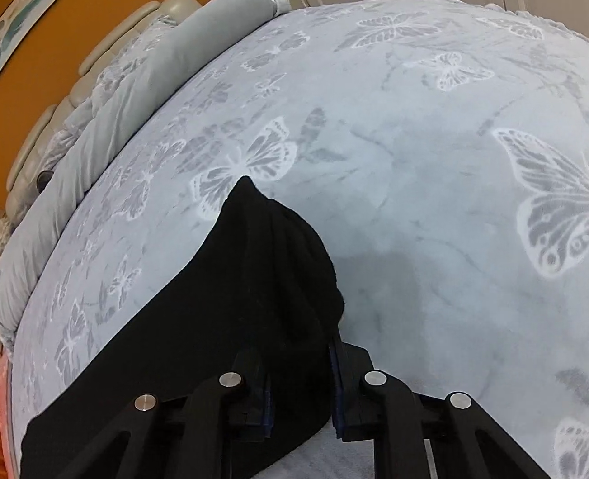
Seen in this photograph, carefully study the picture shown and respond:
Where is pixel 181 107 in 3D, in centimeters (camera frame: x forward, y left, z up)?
(49.3, 23.0, 27.0)

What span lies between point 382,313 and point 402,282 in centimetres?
1.7

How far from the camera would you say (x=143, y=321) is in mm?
172

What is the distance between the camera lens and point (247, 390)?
7.1cm

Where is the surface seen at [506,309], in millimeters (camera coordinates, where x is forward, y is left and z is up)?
(88, -86, -27)

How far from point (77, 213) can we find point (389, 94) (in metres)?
0.85

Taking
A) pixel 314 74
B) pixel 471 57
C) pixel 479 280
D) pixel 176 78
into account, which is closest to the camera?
pixel 479 280

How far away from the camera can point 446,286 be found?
0.11m

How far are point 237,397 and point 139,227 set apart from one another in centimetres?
28.7

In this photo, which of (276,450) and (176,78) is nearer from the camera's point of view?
(276,450)

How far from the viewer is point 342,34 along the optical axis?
0.991ft

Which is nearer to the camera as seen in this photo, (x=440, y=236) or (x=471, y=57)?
(x=440, y=236)

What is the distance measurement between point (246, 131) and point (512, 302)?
0.26m

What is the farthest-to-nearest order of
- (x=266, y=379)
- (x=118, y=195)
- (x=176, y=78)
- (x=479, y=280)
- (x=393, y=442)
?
(x=176, y=78) > (x=118, y=195) > (x=479, y=280) > (x=266, y=379) > (x=393, y=442)

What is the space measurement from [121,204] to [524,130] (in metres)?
0.49

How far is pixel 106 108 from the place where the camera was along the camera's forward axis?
61.3 cm

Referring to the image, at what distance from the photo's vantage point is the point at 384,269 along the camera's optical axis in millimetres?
126

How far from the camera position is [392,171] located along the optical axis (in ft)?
0.50

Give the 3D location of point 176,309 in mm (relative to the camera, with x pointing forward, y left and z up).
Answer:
(158, 72, -42)

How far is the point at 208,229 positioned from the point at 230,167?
2.57 inches

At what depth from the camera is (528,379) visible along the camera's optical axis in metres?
0.07

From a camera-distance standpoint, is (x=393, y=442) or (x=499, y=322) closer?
(x=393, y=442)

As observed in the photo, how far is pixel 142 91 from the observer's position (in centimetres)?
58.9
